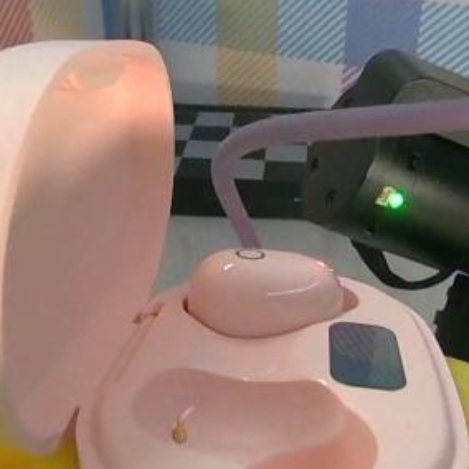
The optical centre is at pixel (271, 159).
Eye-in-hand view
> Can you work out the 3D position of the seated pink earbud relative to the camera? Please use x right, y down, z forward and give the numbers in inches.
(-0.1, 0.7, 3.2)
